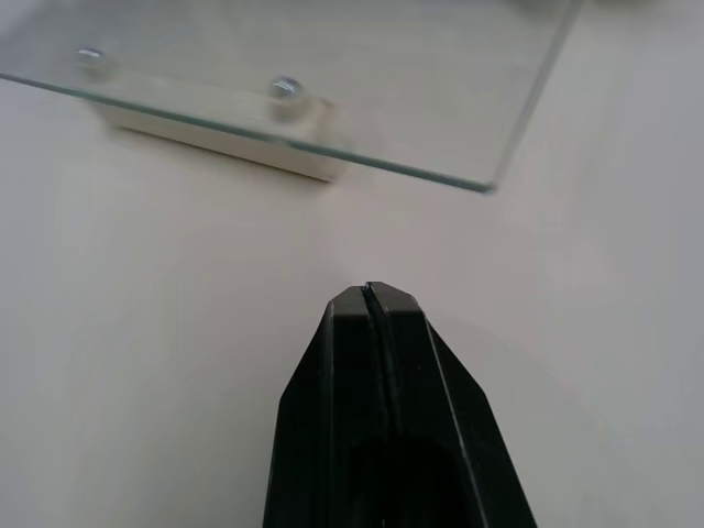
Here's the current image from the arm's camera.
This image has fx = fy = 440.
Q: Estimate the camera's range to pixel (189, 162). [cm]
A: About 16.0 centimeters.
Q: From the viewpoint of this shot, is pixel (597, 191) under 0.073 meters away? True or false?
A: false
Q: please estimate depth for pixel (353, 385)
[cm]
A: That's 6.3 centimeters.
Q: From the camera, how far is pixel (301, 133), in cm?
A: The depth is 12.7 centimeters.
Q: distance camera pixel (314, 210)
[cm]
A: 13.3 centimeters, roughly.
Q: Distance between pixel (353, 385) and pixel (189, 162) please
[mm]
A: Roughly 126 millimeters in a straight line.
